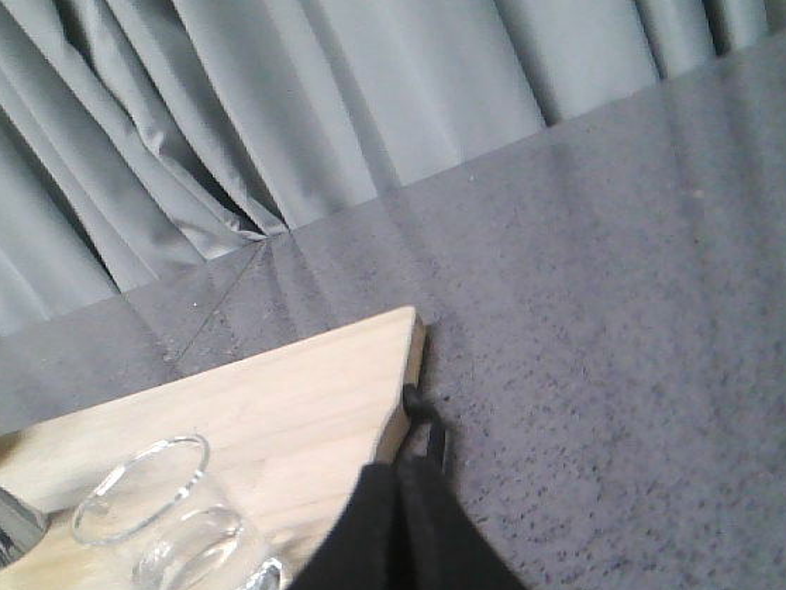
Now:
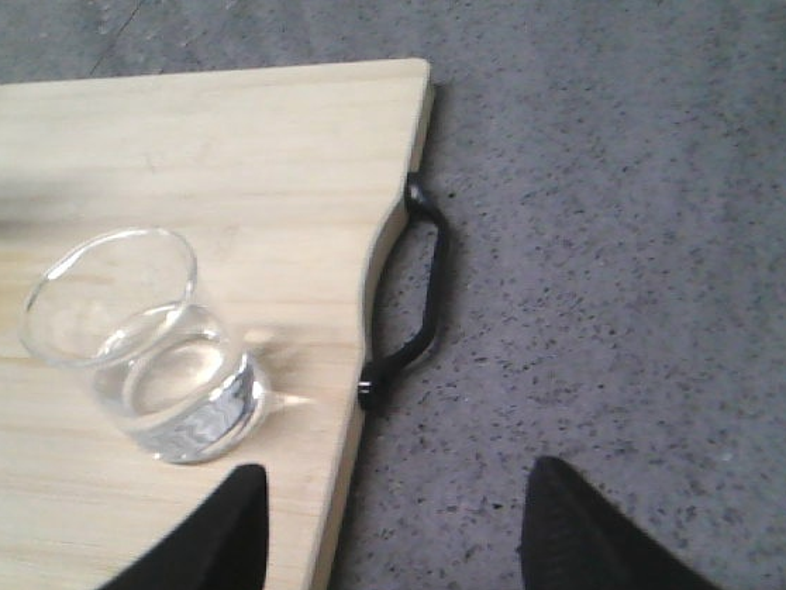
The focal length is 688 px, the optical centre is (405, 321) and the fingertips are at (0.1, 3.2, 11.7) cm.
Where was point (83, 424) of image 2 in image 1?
out of view
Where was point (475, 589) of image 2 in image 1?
out of view
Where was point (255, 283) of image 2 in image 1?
[279, 498]
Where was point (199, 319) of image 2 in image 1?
[224, 521]
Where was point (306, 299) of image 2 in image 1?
[321, 498]
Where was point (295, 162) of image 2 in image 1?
[312, 401]
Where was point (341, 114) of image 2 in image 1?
[348, 358]
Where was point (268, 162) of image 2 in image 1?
[290, 406]
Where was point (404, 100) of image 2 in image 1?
[397, 336]
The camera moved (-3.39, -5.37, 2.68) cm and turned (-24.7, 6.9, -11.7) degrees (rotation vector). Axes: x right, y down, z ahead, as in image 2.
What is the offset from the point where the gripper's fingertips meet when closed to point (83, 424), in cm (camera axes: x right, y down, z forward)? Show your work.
Same point in image 1: out of view, so can't triangulate
Estimated depth ≈ 22.9 cm
Right of the camera = (x - centre x) × depth / focal length = (83 - 405) × 22.9 / 688 = -10.7 cm
Down from the camera = (y - centre y) × depth / focal length = (424 - 321) × 22.9 / 688 = 3.4 cm
Offset = (right, down, depth) - fingertips = (-10.7, 3.4, 22.9) - (0.1, 3.2, 11.7) = (-10.8, 0.2, 11.2) cm
Would closing now pinch that exact spot? no
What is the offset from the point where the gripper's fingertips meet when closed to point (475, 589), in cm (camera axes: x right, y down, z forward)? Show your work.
Same point in image 1: out of view, so can't triangulate
Estimated depth ≈ 19.4 cm
Right of the camera = (x - centre x) × depth / focal length = (475 - 405) × 19.4 / 688 = 2.0 cm
Down from the camera = (y - centre y) × depth / focal length = (589 - 321) × 19.4 / 688 = 7.6 cm
Offset = (right, down, depth) - fingertips = (2.0, 7.6, 19.4) - (0.1, 3.2, 11.7) = (1.9, 4.4, 7.7) cm
Would closing now pinch that exact spot? no
